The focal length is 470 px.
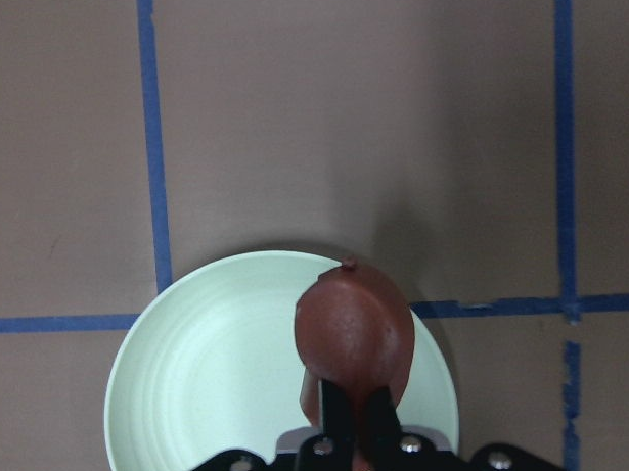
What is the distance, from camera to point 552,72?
26.6 cm

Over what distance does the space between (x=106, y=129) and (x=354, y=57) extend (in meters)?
0.16

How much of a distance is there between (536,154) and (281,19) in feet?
0.54

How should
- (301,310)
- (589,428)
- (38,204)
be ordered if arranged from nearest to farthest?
(301,310), (589,428), (38,204)

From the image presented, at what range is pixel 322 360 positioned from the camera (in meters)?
0.15

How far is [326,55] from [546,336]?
20.7 cm

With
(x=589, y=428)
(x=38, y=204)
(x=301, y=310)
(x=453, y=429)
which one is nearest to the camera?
(x=301, y=310)

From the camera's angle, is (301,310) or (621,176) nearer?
(301,310)

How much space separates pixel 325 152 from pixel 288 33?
0.07 metres

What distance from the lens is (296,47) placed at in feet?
0.91

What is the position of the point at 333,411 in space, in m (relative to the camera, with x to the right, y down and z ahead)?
(0.006, 0.050, 0.135)

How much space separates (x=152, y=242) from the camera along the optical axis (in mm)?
292

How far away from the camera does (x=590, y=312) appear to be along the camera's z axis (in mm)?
270

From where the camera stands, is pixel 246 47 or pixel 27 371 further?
pixel 27 371

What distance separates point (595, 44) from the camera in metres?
0.26

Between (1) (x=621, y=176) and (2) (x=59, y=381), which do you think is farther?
(2) (x=59, y=381)

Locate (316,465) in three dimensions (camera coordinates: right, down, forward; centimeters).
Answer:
(0.0, 5.3, 10.8)

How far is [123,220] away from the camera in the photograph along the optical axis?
0.29 meters

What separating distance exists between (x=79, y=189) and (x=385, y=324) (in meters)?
0.23

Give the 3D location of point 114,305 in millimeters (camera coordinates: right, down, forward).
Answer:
(-125, 44, 296)

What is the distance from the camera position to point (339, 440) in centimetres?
11.8

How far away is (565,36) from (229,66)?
191mm

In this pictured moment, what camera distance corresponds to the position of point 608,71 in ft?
0.86
